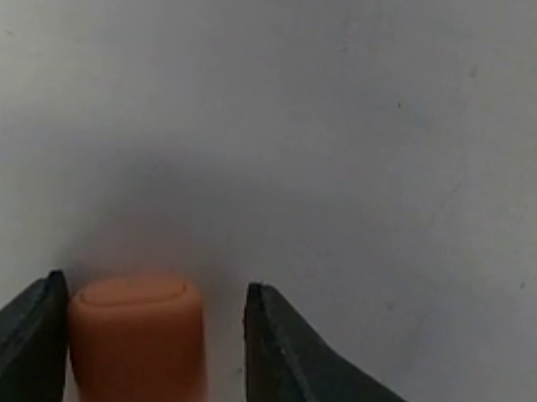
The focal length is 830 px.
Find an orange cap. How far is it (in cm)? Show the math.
Pixel: (142, 386)
Opposite edges: (78, 390), (206, 382)
Size in pixels = √((206 − 78)² + (390 − 382)²) = 128 px
Actual size ≈ 2.3 cm
Distance from the camera = focal length × actual size / size in pixels = 830 × 2.3 / 128 = 14.9 cm
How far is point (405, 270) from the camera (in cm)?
15.9
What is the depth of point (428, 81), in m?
0.15
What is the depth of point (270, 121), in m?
0.15
